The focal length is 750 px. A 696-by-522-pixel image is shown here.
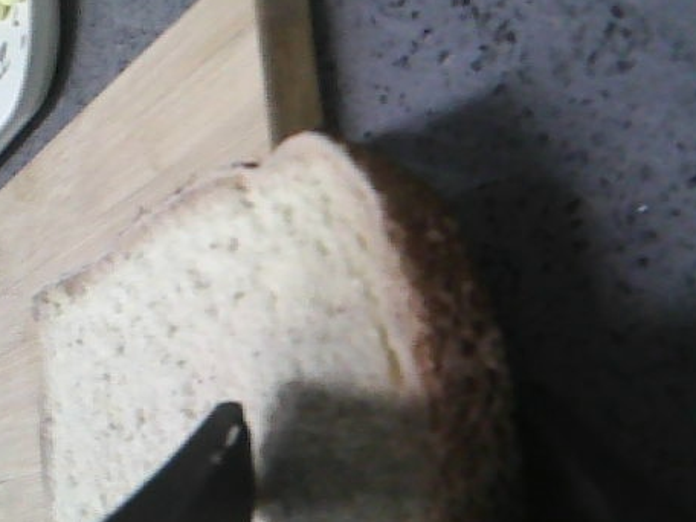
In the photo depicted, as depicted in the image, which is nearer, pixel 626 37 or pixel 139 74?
pixel 626 37

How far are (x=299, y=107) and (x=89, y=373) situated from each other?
81mm

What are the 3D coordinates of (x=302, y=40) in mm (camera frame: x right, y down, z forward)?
(-11, -52, 176)

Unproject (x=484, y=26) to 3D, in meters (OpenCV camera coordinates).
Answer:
(0.026, -0.045, 0.143)

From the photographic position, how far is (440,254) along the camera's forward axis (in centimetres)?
10.9

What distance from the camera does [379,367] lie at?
4.34 inches

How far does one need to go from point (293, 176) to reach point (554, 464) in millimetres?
64

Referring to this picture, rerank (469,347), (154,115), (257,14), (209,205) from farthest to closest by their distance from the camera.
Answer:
(154,115)
(257,14)
(209,205)
(469,347)

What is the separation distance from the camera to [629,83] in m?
0.12

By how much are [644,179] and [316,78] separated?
0.09 meters

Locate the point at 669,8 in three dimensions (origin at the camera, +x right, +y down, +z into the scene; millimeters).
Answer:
(50, -39, 116)

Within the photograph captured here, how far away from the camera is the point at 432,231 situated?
0.361ft

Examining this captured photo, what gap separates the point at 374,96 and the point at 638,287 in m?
0.07

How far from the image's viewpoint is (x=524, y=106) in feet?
0.44

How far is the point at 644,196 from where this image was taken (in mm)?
116

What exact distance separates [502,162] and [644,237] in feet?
0.10

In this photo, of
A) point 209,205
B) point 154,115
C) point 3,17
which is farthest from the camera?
point 3,17

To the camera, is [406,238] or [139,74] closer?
[406,238]

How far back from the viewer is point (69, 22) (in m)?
0.30

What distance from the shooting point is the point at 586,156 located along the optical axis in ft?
0.41

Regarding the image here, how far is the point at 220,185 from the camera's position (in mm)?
145

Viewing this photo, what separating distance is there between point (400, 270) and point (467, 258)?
11mm

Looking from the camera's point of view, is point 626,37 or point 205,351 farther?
point 205,351
